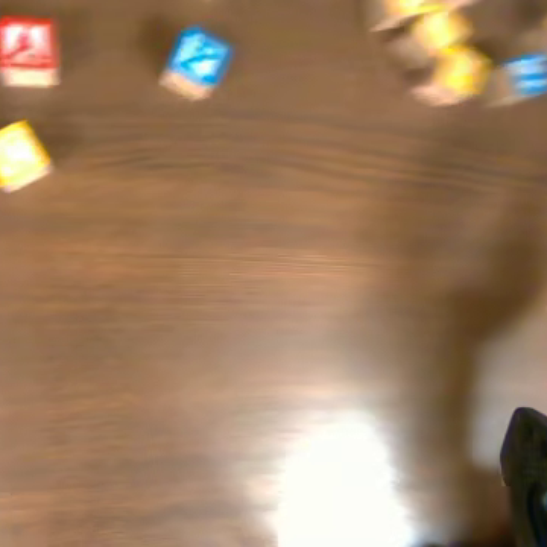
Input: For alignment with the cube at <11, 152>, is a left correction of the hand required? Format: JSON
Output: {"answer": true}
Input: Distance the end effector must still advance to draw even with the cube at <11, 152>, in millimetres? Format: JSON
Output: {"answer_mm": 225}
